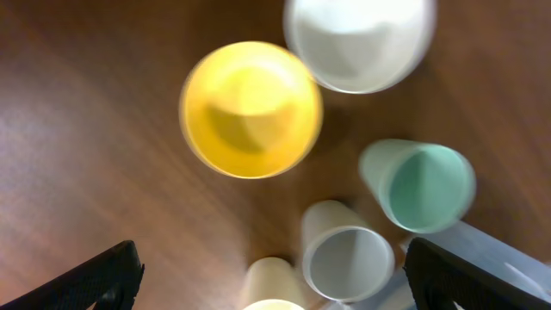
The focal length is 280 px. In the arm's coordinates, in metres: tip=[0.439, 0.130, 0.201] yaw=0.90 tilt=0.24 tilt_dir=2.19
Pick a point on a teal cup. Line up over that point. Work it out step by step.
Teal cup: pixel (417, 175)
Spot straight below the gripper: (262, 142)
Error right in the image ≈ 0.145 m
Error up in the image ≈ -0.022 m
Image right, in the arm's axes = (cos(yaw), sin(yaw)) = (cos(0.90), sin(0.90)) = (0.622, 0.783)
Image up, in the arm's axes = (-sin(yaw), cos(yaw)) = (-0.783, 0.622)
Move = error right · image right + error up · image up = 0.145 · (0.622, 0.783) + (-0.022) · (-0.783, 0.622) = (0.107, 0.100) m
Goal = tip + move = (0.439, 0.130) + (0.107, 0.100) = (0.546, 0.230) m
Length of the move = √(0.107² + 0.100²) = 0.146 m
Lined up to begin with (within 0.02 m)? 0.146 ≥ 0.02, so no
